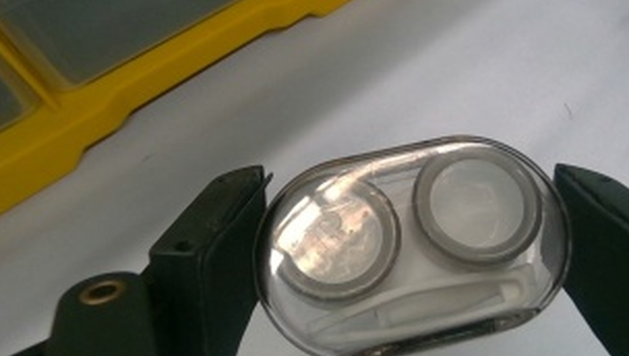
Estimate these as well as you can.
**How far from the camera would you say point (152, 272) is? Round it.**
3 inches

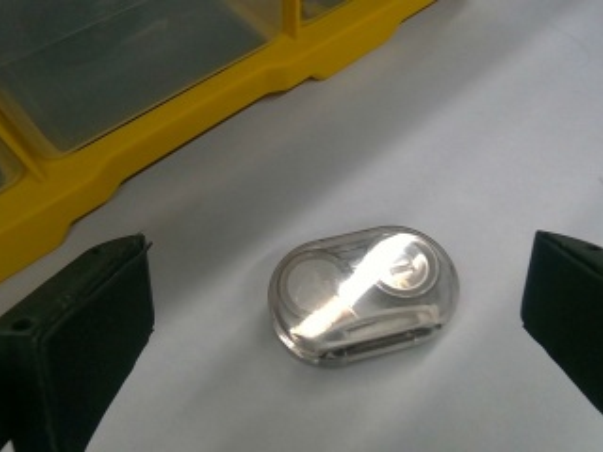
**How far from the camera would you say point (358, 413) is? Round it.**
5 inches

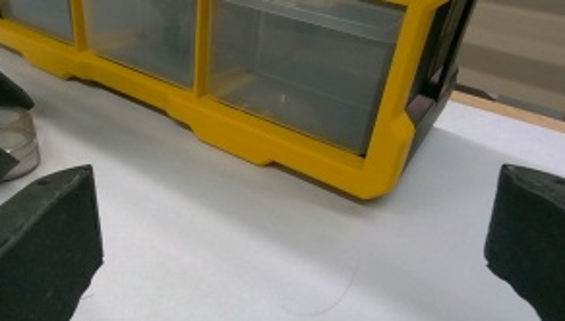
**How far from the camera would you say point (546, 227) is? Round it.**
3 inches

